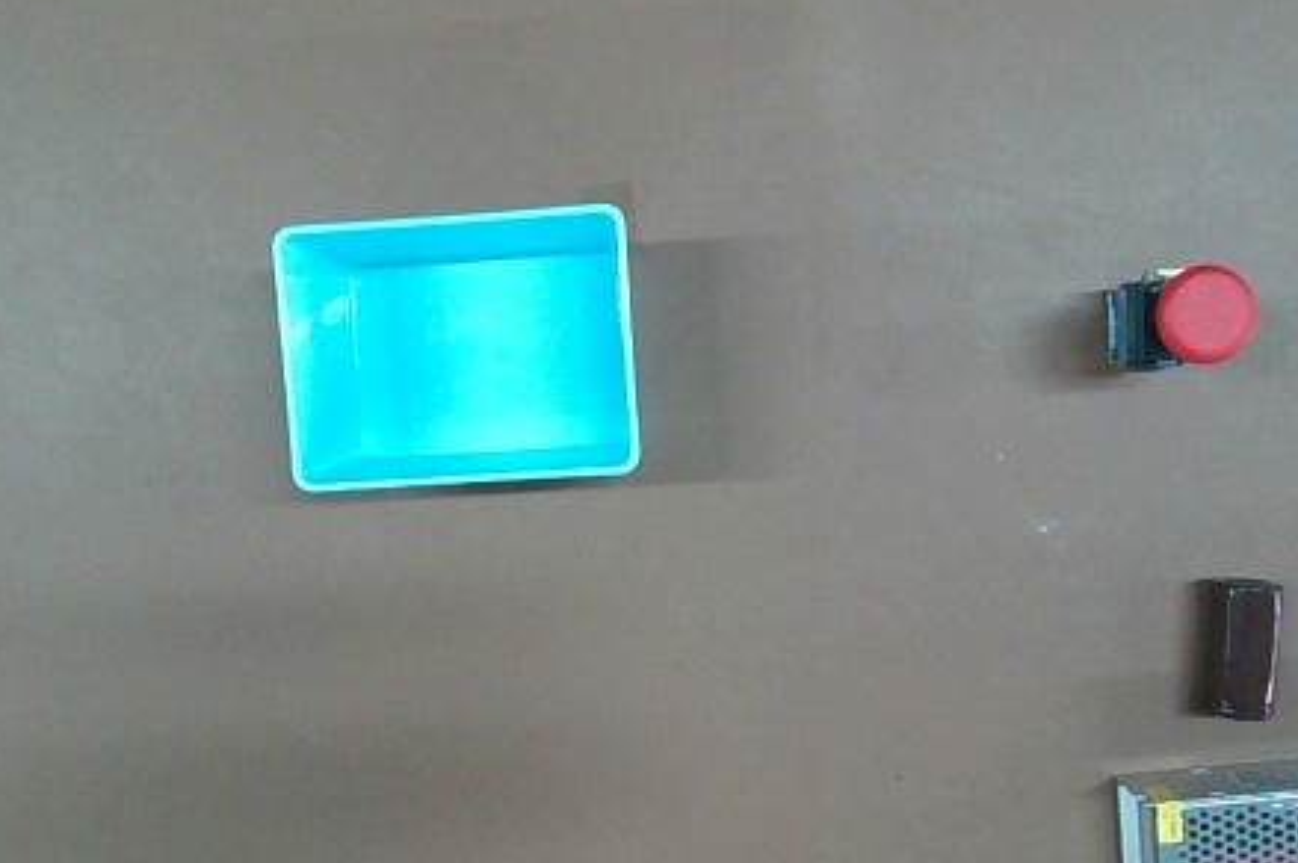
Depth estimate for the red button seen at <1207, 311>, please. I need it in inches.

That's 17.6 inches.

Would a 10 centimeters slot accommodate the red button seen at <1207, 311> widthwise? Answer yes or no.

Yes

